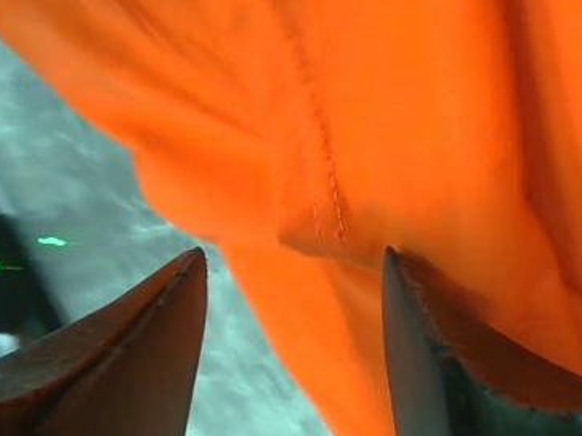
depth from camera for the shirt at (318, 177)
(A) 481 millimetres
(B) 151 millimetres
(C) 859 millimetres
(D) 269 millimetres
(B)
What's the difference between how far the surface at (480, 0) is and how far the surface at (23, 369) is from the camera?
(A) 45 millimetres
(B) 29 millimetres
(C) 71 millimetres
(B)
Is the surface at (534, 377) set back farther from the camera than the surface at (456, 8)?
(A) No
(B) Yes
(A)
